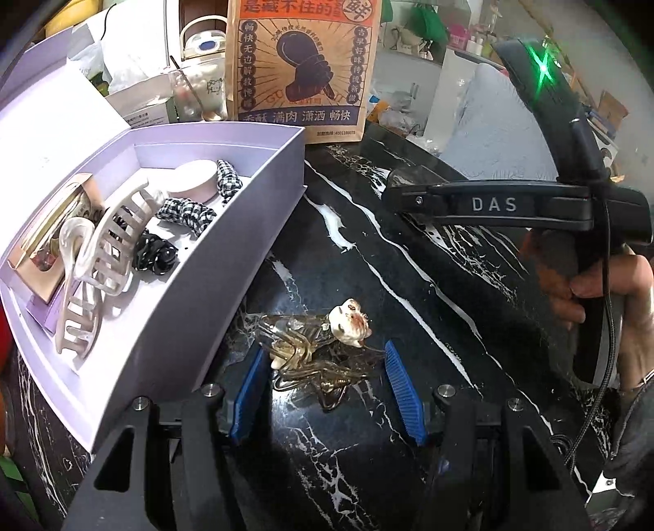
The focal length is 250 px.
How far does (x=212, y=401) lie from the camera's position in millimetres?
67

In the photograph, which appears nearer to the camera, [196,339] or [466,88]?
[196,339]

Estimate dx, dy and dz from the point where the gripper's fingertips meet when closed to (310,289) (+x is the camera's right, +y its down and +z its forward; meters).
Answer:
(-0.009, -0.027, 0.018)

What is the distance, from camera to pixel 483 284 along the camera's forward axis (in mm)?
162

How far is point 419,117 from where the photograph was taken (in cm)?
163.2

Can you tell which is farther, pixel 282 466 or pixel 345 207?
pixel 345 207

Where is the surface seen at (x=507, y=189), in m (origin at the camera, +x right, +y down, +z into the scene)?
(0.077, -0.037, 0.081)

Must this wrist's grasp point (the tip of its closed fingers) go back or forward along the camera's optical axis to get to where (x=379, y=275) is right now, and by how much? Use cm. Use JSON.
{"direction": "forward", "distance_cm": 2.9}

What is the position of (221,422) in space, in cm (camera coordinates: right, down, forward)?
(-3.2, 4.5, 6.3)

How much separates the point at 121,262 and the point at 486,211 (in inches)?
7.90

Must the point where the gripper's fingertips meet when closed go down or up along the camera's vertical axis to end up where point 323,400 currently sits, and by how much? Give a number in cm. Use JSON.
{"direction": "down", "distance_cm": 2.5}

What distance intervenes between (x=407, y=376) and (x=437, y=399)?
0.052ft

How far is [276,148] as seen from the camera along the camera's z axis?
0.181 metres

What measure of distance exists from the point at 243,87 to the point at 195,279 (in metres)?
0.203

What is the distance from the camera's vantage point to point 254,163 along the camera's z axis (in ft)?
0.642

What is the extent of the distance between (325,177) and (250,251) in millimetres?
125

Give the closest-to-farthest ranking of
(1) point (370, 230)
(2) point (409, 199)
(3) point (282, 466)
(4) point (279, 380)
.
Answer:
(3) point (282, 466), (4) point (279, 380), (2) point (409, 199), (1) point (370, 230)

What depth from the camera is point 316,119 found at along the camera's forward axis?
0.235 m

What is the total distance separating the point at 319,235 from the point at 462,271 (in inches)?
4.29

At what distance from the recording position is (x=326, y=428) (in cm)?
10.3

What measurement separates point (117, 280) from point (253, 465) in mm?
130

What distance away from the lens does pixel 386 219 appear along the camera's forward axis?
19.2cm

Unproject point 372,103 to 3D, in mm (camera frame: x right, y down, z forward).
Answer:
(367, -1349, 1588)

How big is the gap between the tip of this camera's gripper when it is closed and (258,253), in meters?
0.065

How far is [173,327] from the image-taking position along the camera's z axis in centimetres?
8.1

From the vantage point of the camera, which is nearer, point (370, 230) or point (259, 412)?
point (259, 412)

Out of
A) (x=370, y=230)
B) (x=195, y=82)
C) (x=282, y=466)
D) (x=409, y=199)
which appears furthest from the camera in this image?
(x=195, y=82)
